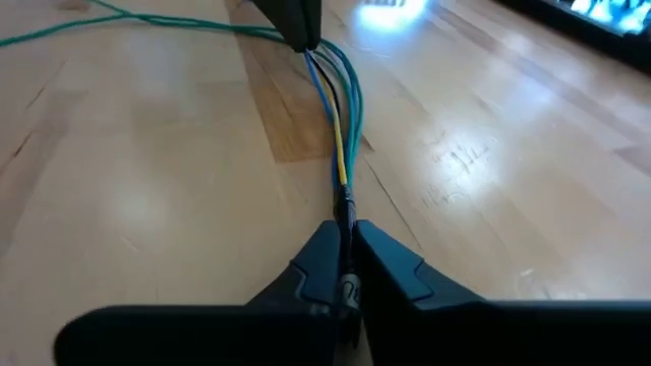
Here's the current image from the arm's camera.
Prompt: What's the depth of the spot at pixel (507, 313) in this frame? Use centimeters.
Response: 3.5 centimeters.

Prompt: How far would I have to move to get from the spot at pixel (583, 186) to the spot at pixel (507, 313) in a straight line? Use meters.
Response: 0.145 meters.

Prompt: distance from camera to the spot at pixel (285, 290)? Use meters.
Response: 0.062 meters.

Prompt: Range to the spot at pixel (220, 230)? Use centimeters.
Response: 9.6 centimeters.

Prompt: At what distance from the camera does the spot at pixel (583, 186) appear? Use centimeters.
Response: 14.4 centimeters.

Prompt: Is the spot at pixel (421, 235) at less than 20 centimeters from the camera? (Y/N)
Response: Y.

